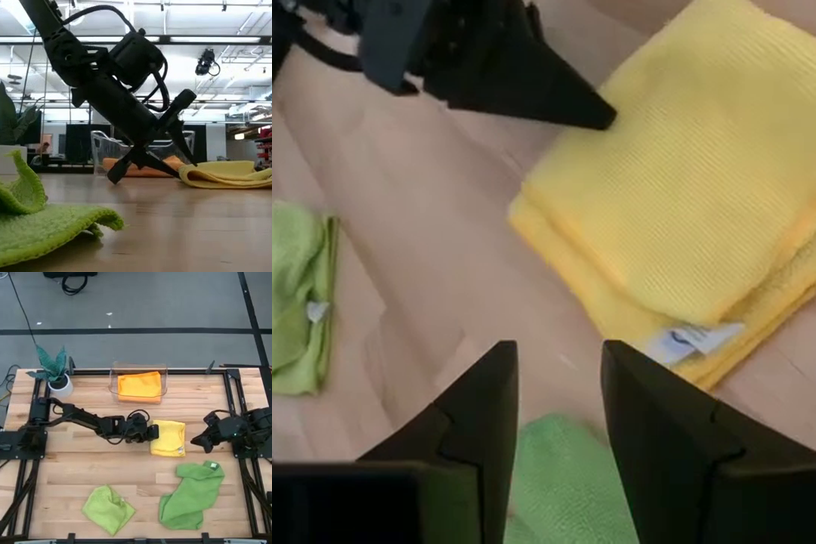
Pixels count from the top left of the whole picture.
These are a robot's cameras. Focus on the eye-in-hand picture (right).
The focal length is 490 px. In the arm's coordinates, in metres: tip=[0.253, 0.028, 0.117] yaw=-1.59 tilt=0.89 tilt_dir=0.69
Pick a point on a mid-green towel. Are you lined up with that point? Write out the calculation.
Mid-green towel: pixel (561, 468)
Where the gripper would land if lowered straight down: (740, 382)
Error right in the image ≈ -0.077 m
Error up in the image ≈ -0.038 m
Image right, in the arm's axes = (cos(yaw), sin(yaw)) = (cos(-1.59), sin(-1.59)) = (-0.019, -1.000)
Image up, in the arm's axes = (-sin(yaw), cos(yaw)) = (1.000, -0.019)
Move = error right × image right + error up × image up = -0.077 × (-0.019, -1.000) + (-0.038) × (1.000, -0.019) = (-0.037, 0.078) m
Goal = tip + move = (0.253, 0.028) + (-0.037, 0.078) = (0.216, 0.106) m
Distance to move = √((-0.037)² + 0.078²) = 0.086 m
Lined up (within 0.02 m)? 0.086 ≥ 0.02, so no
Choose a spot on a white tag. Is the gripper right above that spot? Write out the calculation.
White tag: pixel (691, 340)
Where the gripper would land if lowered straight down: (740, 382)
Error right in the image ≈ -0.015 m
Error up in the image ≈ 0.019 m
Image right, in the arm's axes = (cos(yaw), sin(yaw)) = (cos(-1.59), sin(-1.59)) = (-0.019, -1.000)
Image up, in the arm's axes = (-sin(yaw), cos(yaw)) = (1.000, -0.019)
Move = error right × image right + error up × image up = -0.015 × (-0.019, -1.000) + 0.019 × (1.000, -0.019) = (0.019, 0.015) m
Goal = tip + move = (0.253, 0.028) + (0.019, 0.015) = (0.272, 0.043) m
Distance to move = √(0.019² + 0.015²) = 0.024 m
Lined up (within 0.02 m)? 0.024 ≥ 0.02, so no
